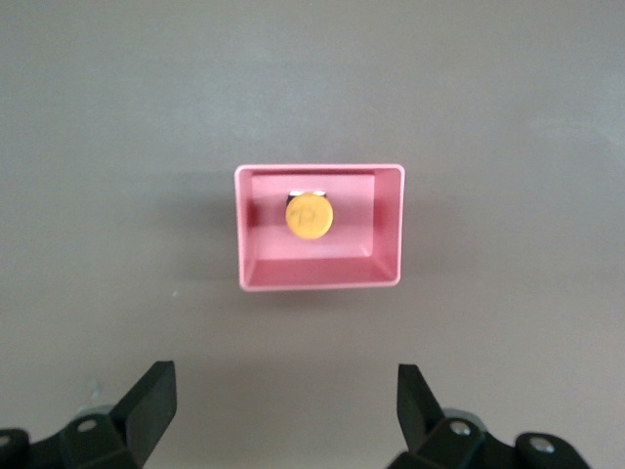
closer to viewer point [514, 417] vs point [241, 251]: point [241, 251]
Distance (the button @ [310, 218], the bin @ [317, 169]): 5 centimeters
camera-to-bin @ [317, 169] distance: 34 centimeters
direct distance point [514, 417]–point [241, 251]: 41 centimeters
